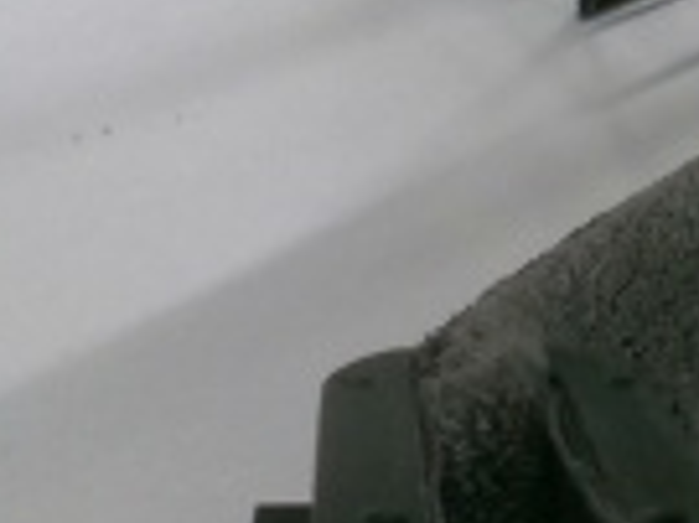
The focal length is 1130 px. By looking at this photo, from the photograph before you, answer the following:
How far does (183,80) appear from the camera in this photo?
9.58 inches

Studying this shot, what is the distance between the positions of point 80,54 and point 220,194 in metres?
0.04

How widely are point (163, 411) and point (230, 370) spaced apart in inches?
0.59

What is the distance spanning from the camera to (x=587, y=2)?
0.29 metres

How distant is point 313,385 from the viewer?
7.92 inches

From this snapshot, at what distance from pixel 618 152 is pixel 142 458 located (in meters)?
0.14

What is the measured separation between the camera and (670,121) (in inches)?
10.86

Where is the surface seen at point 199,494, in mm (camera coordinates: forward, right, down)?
(182, -25, 38)

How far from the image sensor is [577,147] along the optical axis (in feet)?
0.86

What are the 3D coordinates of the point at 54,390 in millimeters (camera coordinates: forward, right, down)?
(188, -50, 22)

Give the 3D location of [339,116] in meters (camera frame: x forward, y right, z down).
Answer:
(0.248, -0.002, -0.031)

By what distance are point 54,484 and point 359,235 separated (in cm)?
8.1

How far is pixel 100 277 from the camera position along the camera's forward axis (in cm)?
20.5

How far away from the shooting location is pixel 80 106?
23.1cm

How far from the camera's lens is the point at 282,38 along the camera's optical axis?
259 millimetres

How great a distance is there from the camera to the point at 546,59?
0.916 ft
